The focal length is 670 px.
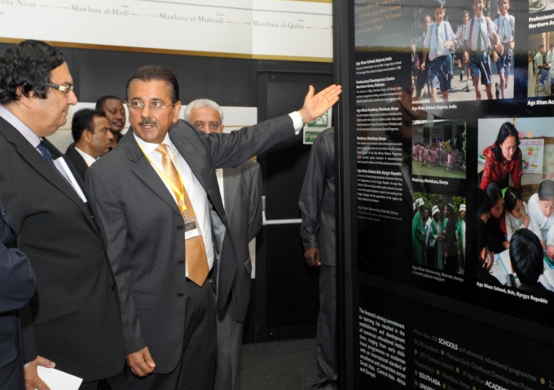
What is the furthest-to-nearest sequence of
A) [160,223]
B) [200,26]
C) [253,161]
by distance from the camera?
[200,26], [253,161], [160,223]

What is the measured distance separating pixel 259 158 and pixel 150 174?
2802 millimetres

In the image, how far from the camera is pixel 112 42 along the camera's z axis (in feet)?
16.9

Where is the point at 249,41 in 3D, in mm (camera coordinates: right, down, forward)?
(-215, -1236, 5479)

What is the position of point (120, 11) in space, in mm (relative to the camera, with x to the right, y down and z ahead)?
(-1162, -1361, 5135)

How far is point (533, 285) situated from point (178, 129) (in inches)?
65.4

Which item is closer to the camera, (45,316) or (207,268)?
(45,316)

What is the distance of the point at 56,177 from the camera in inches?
87.4

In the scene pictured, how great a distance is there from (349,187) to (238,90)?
101 inches

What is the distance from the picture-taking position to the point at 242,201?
147 inches

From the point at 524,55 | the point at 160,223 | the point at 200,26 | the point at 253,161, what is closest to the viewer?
the point at 524,55

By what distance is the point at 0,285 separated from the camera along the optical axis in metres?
1.72

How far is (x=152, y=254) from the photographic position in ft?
8.73

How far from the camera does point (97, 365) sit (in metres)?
2.30

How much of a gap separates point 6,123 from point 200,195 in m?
0.90

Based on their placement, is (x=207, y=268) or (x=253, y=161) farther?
(x=253, y=161)

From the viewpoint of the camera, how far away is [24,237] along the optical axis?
219 cm

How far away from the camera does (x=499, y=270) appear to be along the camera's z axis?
2.32m

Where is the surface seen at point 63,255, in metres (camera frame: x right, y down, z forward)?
(-0.69, 0.20, 2.22)

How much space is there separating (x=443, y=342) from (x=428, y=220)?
0.48 meters

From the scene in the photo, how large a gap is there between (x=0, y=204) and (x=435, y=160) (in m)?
1.55

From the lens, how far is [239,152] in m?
3.16

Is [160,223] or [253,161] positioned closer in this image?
[160,223]
